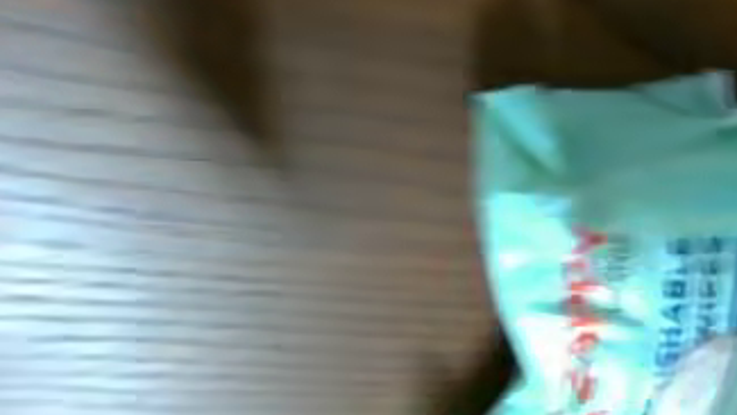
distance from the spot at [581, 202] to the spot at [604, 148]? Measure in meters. Around 0.010 m, point to point.
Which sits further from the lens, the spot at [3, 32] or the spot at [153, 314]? the spot at [153, 314]
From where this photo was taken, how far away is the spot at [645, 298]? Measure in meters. The camera is 0.116 m from the spot at [645, 298].
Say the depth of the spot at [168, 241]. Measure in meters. Roughly 0.129 m from the viewpoint.
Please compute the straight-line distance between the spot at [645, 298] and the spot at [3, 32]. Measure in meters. Around 0.105 m, point to point.
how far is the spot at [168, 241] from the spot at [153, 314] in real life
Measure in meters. I get 0.015 m.
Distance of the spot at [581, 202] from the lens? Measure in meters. Estimated at 0.111 m.
